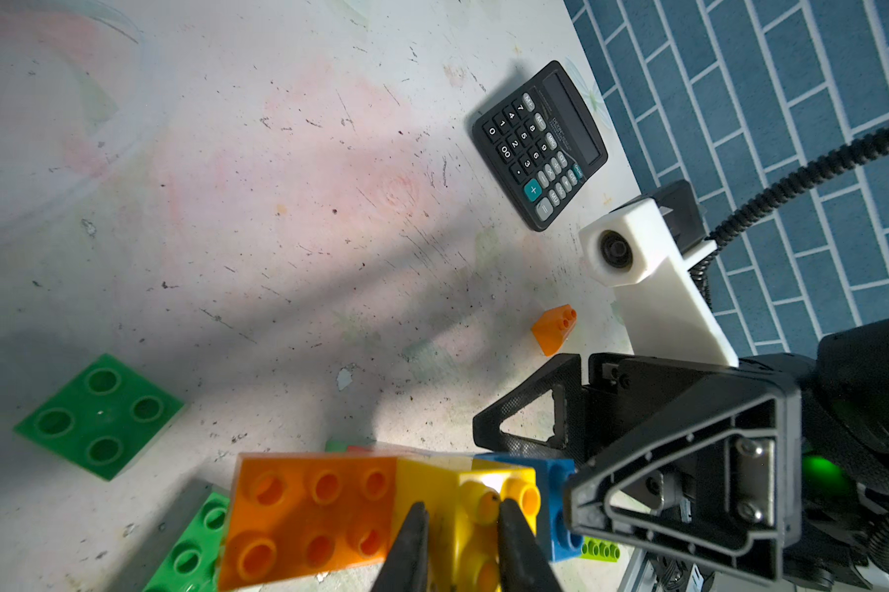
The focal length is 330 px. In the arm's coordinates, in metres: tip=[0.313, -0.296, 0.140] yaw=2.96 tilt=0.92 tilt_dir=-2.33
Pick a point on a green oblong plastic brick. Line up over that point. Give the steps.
Green oblong plastic brick: at (100, 420)
Spot straight below the gripper: (463, 505)
Gap right in the image ≈ -0.095 m
Gap up in the image ≈ 0.022 m
Image right, in the arm's axes = (cos(yaw), sin(yaw)) = (cos(2.96), sin(2.96)) = (-0.984, 0.181)
Image up, in the arm's axes = (-sin(yaw), cos(yaw)) = (-0.181, -0.984)
Move = gap right × image right + gap up × image up = -0.095 × (-0.984, 0.181) + 0.022 × (-0.181, -0.984) = (0.089, -0.039) m
Goal = tip + move = (0.313, -0.296) + (0.089, -0.039) = (0.402, -0.335) m
Length of the move = √(0.089² + (-0.039)²) = 0.097 m
Already lined up (within 0.02 m)? 0.097 ≥ 0.02, so no
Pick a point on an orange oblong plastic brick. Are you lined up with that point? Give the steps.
Orange oblong plastic brick: at (551, 329)
Spot straight below the gripper: (463, 505)
Gap right in the image ≈ 0.179 m
Gap up in the image ≈ 0.094 m
Image right, in the arm's axes = (cos(yaw), sin(yaw)) = (cos(2.96), sin(2.96)) = (-0.984, 0.181)
Image up, in the arm's axes = (-sin(yaw), cos(yaw)) = (-0.181, -0.984)
Move = gap right × image right + gap up × image up = 0.179 × (-0.984, 0.181) + 0.094 × (-0.181, -0.984) = (-0.193, -0.060) m
Goal = tip + move = (0.313, -0.296) + (-0.193, -0.060) = (0.120, -0.356) m
Length of the move = √((-0.193)² + (-0.060)²) = 0.202 m
Lined up (within 0.02 m)? 0.202 ≥ 0.02, so no
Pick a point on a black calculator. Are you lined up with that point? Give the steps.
Black calculator: at (538, 140)
Spot straight below the gripper: (463, 505)
Gap right in the image ≈ 0.169 m
Gap up in the image ≈ 0.279 m
Image right, in the arm's axes = (cos(yaw), sin(yaw)) = (cos(2.96), sin(2.96)) = (-0.984, 0.181)
Image up, in the arm's axes = (-sin(yaw), cos(yaw)) = (-0.181, -0.984)
Move = gap right × image right + gap up × image up = 0.169 × (-0.984, 0.181) + 0.279 × (-0.181, -0.984) = (-0.217, -0.244) m
Goal = tip + move = (0.313, -0.296) + (-0.217, -0.244) = (0.096, -0.540) m
Length of the move = √((-0.217)² + (-0.244)²) = 0.327 m
Lined up (within 0.02 m)? 0.327 ≥ 0.02, so no
